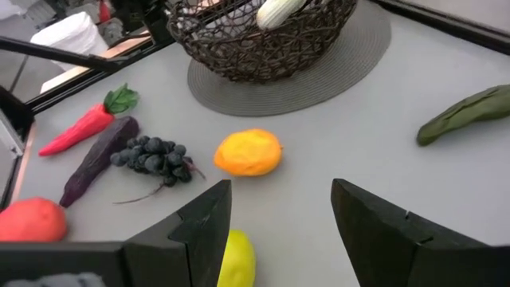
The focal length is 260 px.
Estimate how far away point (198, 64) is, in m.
0.509
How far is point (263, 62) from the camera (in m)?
0.345
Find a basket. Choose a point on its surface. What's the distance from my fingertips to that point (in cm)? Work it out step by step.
Where the fingertips would meet: pixel (281, 188), depth ≈ 10.9 cm
Basket: pixel (253, 55), depth ≈ 33.2 cm
Ahead = object depth - fingertip depth = 33.2 - 10.9 = 22.3 cm
Right of the fingertips ≈ -1.3 cm
Down from the fingertips ≈ -13.3 cm
Straight-line distance = √(ahead² + right² + down²) = √(22.3² + (-1.3)² + (-13.3)²) = 26.0 cm
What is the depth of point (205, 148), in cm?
36.7
